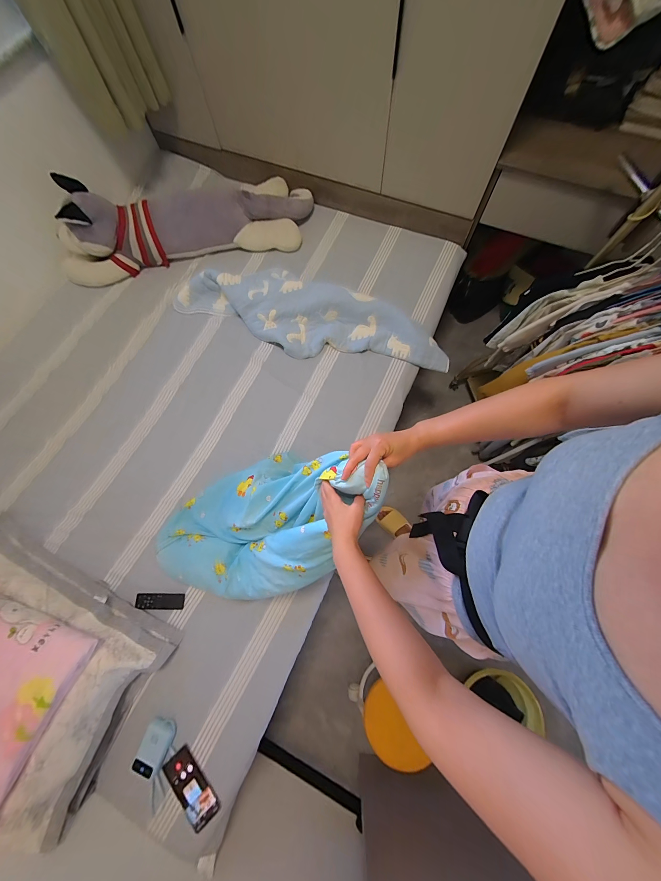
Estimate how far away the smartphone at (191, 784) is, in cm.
72.8
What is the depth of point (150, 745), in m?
0.727
